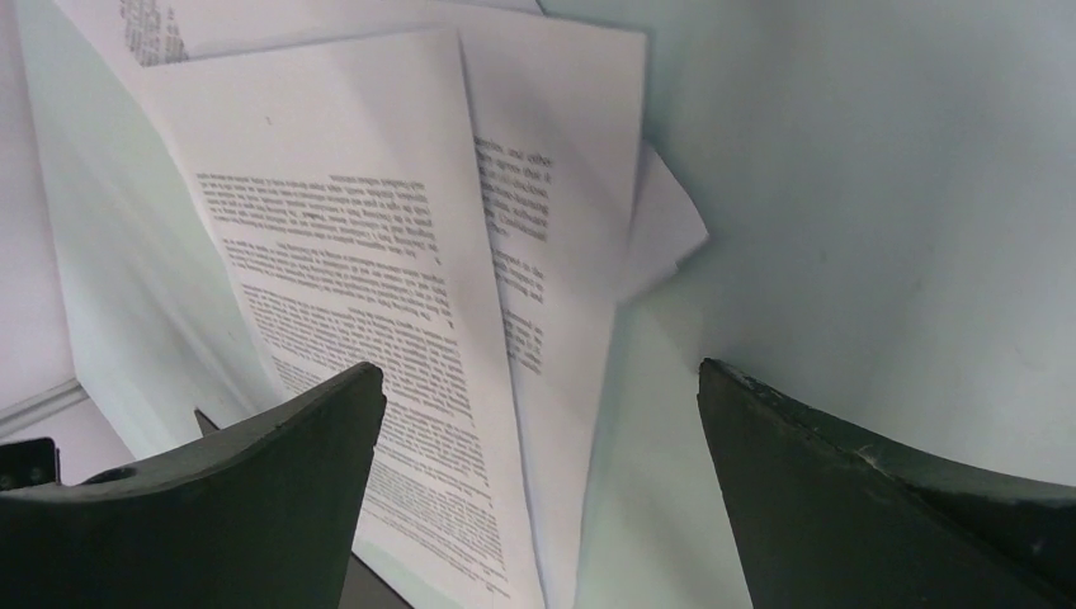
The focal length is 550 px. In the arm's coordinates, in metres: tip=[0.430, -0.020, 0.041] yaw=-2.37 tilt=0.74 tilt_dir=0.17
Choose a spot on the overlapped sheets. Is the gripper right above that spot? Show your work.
Overlapped sheets: pixel (355, 254)
Going straight down, the gripper lands at: (593, 322)
Offset right in the image ~ -0.118 m
Offset up in the image ~ -0.007 m, after correcting for the viewing angle (in raw pixels, the point is above the landing spot)
Image right, in the arm's axes = (cos(yaw), sin(yaw)) = (cos(-2.37), sin(-2.37)) = (-0.717, -0.697)
Image up, in the arm's axes = (-sin(yaw), cos(yaw)) = (0.697, -0.717)
Move = offset right * image right + offset up * image up = -0.118 * (-0.717, -0.697) + (-0.007) * (0.697, -0.717) = (0.080, 0.087) m
New position = tip + move = (0.430, -0.020) + (0.080, 0.087) = (0.510, 0.067) m
Distance to move = sqrt(0.080**2 + 0.087**2) = 0.118 m
Lined up (within 0.02 m)? 0.118 >= 0.02, so no
